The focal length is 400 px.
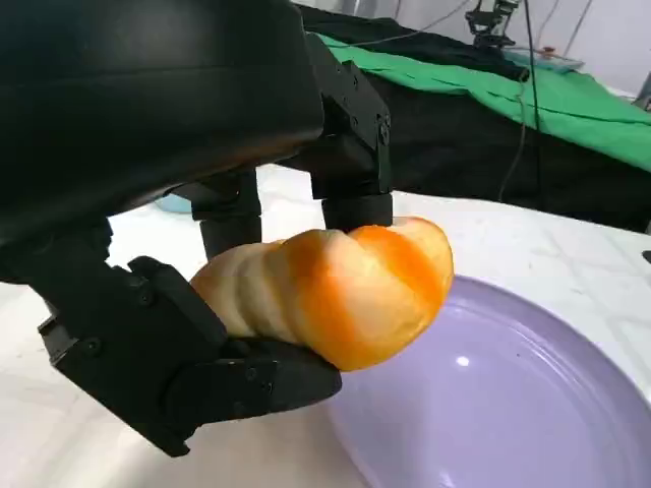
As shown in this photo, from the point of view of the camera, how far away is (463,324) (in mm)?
294

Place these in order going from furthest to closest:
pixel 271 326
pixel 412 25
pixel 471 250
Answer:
pixel 412 25
pixel 471 250
pixel 271 326

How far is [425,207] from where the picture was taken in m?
0.480

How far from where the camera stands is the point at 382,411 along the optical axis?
22.4 cm

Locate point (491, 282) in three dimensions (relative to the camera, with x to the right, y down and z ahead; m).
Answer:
(0.148, 0.034, 0.368)

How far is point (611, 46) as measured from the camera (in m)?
1.645

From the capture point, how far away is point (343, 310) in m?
0.104

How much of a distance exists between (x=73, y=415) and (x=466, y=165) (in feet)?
2.183

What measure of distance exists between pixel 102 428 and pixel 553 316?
0.956 feet

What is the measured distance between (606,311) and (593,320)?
0.027m

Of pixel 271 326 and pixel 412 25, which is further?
pixel 412 25

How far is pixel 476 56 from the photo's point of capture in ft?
3.161

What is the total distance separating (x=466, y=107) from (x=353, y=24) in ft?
1.623

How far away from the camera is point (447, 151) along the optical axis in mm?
695

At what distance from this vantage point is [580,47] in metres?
1.684

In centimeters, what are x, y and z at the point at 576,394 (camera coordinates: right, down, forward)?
(15.8, 9.7, 25.6)

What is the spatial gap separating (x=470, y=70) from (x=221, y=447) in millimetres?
886

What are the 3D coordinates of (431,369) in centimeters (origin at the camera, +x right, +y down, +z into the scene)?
(6.5, 8.0, 25.8)

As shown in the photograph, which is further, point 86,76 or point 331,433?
point 331,433

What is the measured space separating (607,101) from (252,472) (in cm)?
102.7

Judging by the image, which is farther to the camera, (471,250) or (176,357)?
(471,250)

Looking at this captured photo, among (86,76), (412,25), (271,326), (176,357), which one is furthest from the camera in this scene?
(412,25)

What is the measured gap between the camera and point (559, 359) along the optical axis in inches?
10.84
